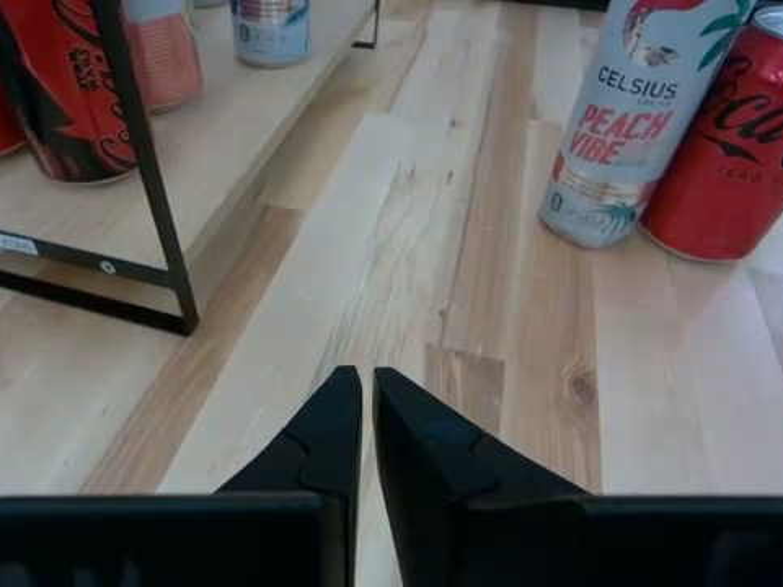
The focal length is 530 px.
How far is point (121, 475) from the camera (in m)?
0.218
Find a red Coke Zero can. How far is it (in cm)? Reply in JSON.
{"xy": [41, 33], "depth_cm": 22.6}
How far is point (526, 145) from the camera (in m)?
0.401
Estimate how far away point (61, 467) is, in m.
0.220
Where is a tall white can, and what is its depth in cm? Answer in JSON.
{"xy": [664, 39], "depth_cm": 23.0}
